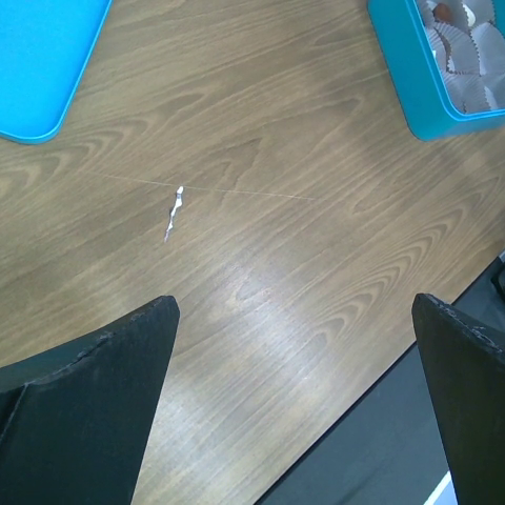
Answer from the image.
Where would the teal box at (433, 118) land, top or bottom, once the image is given a quarter-turn counterclockwise? -> top
Would shoving the blue tray at (24, 49) rightward bring it closer to the middle of the picture? -> yes
